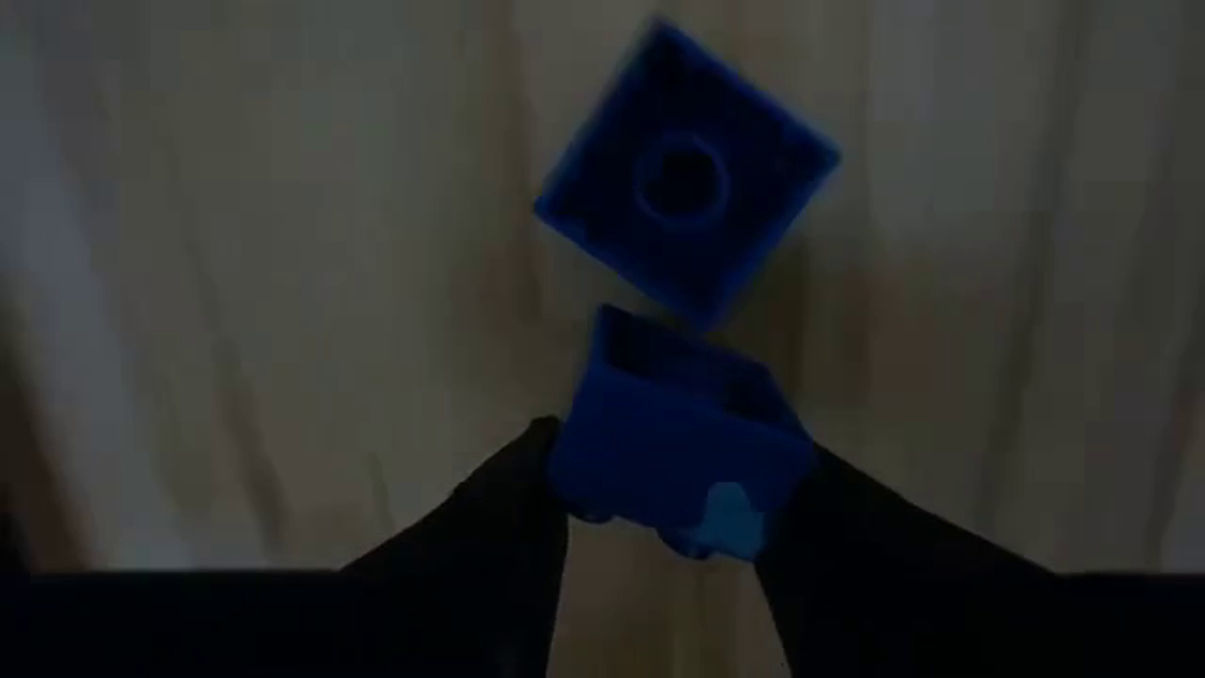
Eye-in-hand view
Input: Planning a pinch grasp on the blue block seen at 691,170: how wide is it? Tell me briefly.
Output: Close to 3.1cm.
Input: How far away does the blue block seen at 691,170 sit from the point where this was shot? Tell me briefly.
Output: About 8.5cm.
